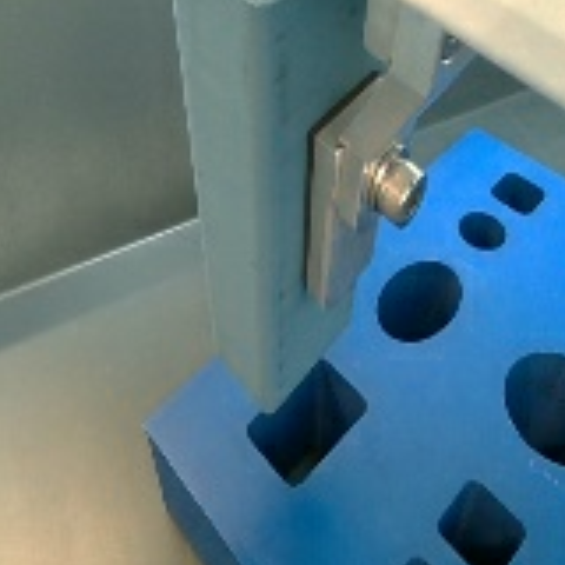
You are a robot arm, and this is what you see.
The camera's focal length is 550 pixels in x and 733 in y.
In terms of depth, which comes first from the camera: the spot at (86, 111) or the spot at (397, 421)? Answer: The spot at (397, 421).
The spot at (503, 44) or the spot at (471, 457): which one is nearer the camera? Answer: The spot at (503, 44).
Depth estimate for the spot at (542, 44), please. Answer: 6.9 centimetres.
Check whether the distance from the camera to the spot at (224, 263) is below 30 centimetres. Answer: Yes.
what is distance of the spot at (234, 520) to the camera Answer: 19.0 centimetres.
